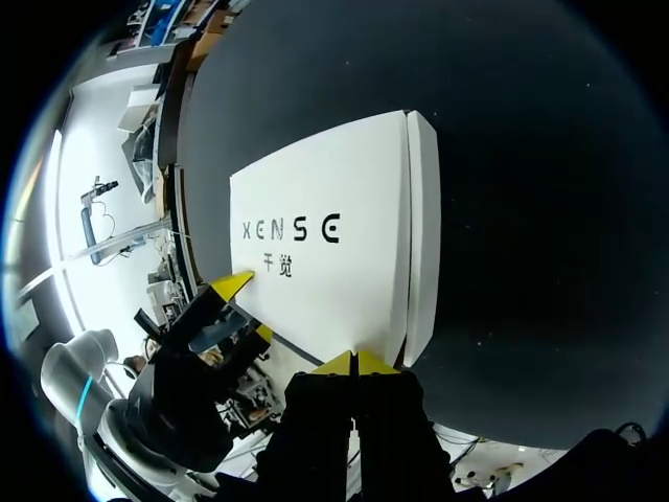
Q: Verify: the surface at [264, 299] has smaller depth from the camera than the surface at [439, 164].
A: no
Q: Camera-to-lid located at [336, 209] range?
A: around 106 mm
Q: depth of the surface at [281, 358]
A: around 2281 mm
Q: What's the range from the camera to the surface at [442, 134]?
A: around 108 mm
